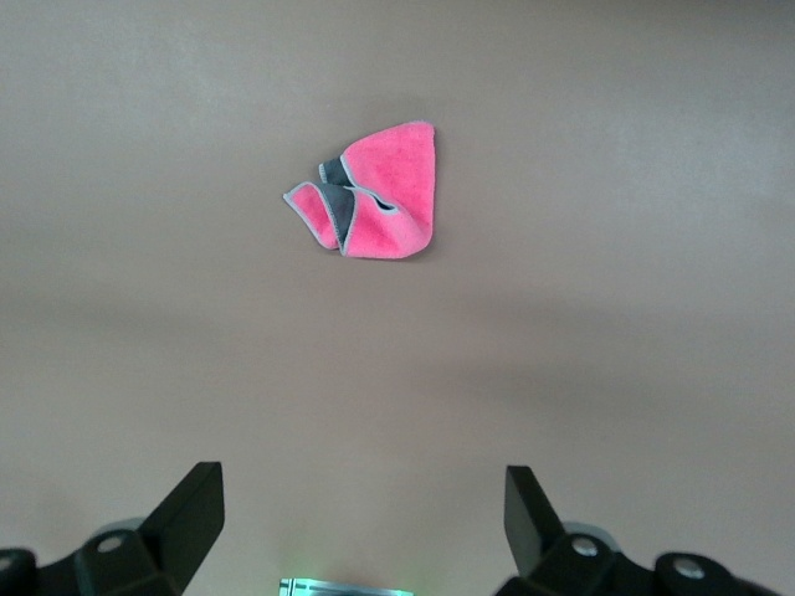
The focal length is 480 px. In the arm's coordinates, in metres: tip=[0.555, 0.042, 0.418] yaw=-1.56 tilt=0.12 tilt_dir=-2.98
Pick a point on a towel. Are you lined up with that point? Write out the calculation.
Towel: at (368, 210)
Going straight down, the gripper lands at: (381, 269)
Error right in the image ≈ -0.012 m
Error up in the image ≈ 0.070 m
Image right, in the arm's axes = (cos(yaw), sin(yaw)) = (cos(-1.56), sin(-1.56)) = (0.011, -1.000)
Image up, in the arm's axes = (-sin(yaw), cos(yaw)) = (1.000, 0.011)
Move = error right × image right + error up × image up = -0.012 × (0.011, -1.000) + 0.070 × (1.000, 0.011) = (0.070, 0.013) m
Target = tip + move = (0.555, 0.042) + (0.070, 0.013) = (0.625, 0.055) m
Length of the move = √(0.070² + 0.013²) = 0.071 m
Lined up (within 0.02 m)? 0.071 ≥ 0.02, so no
